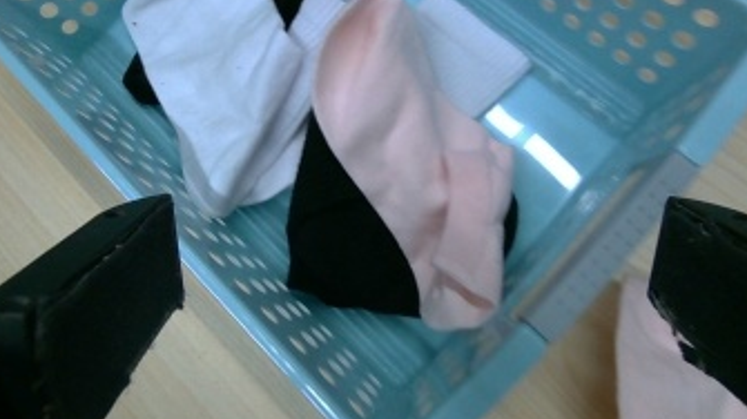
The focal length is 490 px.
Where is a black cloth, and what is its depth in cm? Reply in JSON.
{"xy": [351, 270], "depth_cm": 22.2}
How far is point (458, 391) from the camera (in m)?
0.153
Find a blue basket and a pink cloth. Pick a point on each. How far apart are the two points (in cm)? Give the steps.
Blue basket: at (654, 43), depth: about 21.4 cm
Pink cloth: at (420, 157), depth: about 22.5 cm
Offset across the image: about 11.5 cm
Depth offset = 22.5 - 21.4 = 1.1 cm
Distance = sqrt(offset across the image^2 + depth offset^2) = sqrt(11.5^2 + 1.1^2) = 11.6 cm
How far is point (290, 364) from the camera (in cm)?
15.9
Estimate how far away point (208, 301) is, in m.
0.250
